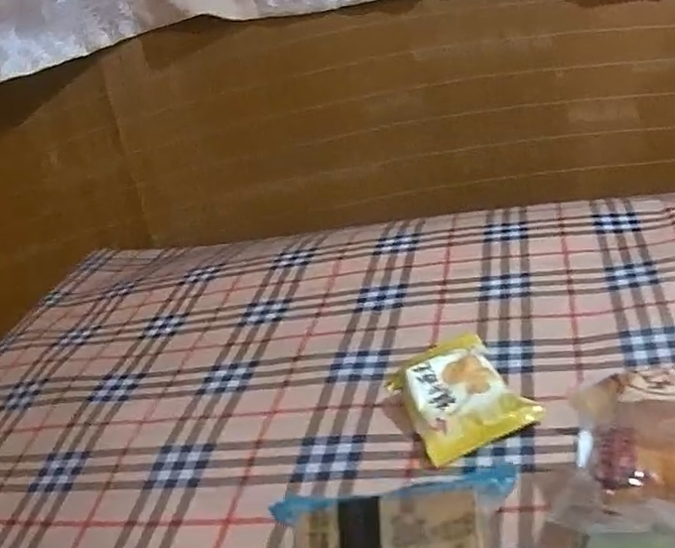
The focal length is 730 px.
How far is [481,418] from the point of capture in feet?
1.201

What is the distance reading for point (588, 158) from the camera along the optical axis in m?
0.805

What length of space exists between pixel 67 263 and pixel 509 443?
0.683 meters

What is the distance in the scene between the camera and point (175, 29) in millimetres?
786

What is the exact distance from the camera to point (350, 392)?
43.6cm

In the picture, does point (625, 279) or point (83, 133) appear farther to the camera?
point (83, 133)

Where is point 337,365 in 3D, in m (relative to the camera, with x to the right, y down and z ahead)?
(0.000, 0.058, 0.467)

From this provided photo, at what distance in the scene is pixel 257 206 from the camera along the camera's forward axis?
854 millimetres

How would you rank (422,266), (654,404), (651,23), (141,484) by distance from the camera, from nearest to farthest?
(654,404) → (141,484) → (422,266) → (651,23)

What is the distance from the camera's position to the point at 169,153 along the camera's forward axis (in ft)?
2.749

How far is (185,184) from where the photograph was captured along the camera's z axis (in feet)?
2.791

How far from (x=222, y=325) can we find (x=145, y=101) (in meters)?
0.374

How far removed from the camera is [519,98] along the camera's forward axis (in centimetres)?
79.1

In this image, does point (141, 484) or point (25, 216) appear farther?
point (25, 216)

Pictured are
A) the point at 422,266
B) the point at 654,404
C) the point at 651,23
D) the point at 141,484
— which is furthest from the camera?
the point at 651,23

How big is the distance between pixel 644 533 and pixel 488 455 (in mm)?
111

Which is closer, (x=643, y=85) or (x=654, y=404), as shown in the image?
(x=654, y=404)

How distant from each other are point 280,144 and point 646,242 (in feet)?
1.426

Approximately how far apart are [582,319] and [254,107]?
1.589 feet

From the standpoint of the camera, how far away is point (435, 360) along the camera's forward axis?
0.411 metres

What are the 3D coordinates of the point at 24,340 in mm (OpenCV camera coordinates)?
(-282, 47, 629)

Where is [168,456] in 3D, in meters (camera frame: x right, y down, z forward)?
(-0.100, 0.103, 0.420)

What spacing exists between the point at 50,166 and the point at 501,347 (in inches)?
24.62
